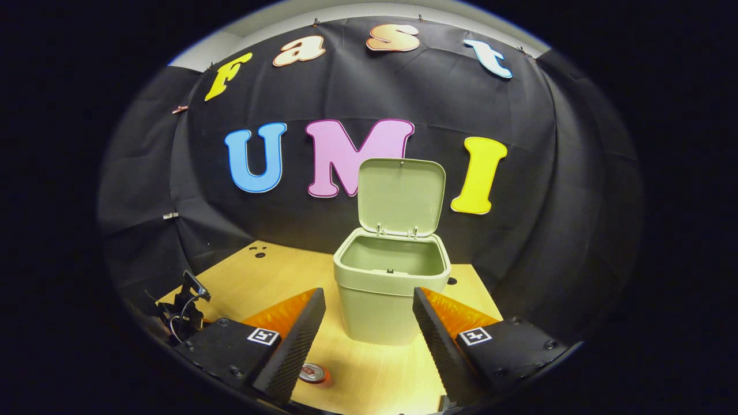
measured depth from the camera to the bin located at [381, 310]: 27.3 centimeters.
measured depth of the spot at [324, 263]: 71.2 centimeters.
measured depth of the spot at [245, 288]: 48.3 centimeters.
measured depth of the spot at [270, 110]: 50.4 centimeters.
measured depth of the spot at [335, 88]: 46.5 centimeters.
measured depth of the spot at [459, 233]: 63.6 centimeters.
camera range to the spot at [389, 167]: 37.8 centimeters.
